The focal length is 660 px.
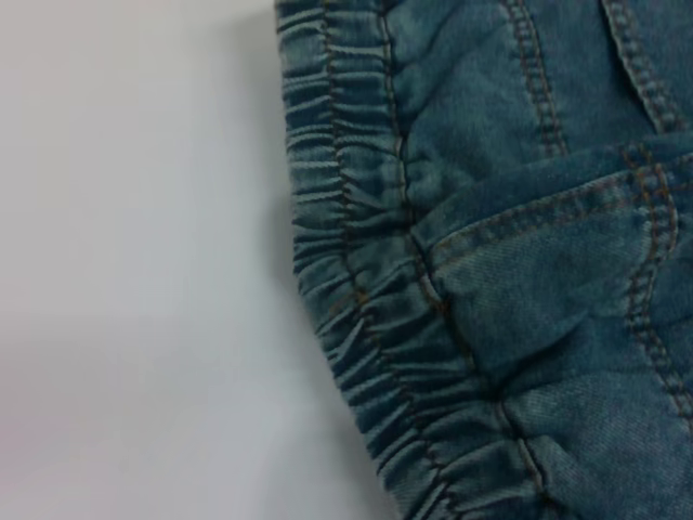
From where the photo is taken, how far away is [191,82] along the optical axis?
0.866ft

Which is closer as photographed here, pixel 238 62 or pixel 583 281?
pixel 583 281

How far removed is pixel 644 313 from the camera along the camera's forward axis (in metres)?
0.216

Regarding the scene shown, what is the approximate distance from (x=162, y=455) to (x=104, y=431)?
0.021m

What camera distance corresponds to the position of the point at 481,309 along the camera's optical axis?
0.695 feet

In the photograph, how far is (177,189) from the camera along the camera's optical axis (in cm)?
24.8

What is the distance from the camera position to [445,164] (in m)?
0.237

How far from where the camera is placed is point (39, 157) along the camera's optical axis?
0.835 ft

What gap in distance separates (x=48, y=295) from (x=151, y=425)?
0.201ft

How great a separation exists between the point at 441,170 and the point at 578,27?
0.082 m

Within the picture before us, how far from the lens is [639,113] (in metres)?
0.246

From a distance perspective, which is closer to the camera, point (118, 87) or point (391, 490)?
point (391, 490)

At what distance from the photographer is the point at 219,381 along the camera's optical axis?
223 millimetres

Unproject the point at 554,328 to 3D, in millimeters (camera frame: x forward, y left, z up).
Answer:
(208, -68, -21)

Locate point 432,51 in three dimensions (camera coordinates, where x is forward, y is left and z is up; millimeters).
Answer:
(249, -35, 80)

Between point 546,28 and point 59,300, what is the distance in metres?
0.206

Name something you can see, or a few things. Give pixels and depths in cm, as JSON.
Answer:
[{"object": "gathered waist", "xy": [356, 271], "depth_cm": 22.7}]
